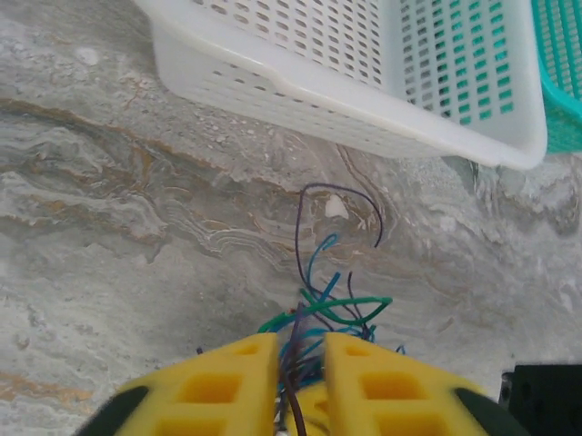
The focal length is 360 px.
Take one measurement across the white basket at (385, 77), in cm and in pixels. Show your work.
True size ≈ 24.0 cm
Edge pixels: (165, 84), (539, 84)
Apparent size = 539 − 165 = 374 px
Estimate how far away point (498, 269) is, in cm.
36.5
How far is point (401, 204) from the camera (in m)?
0.303
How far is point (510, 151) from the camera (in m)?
0.206
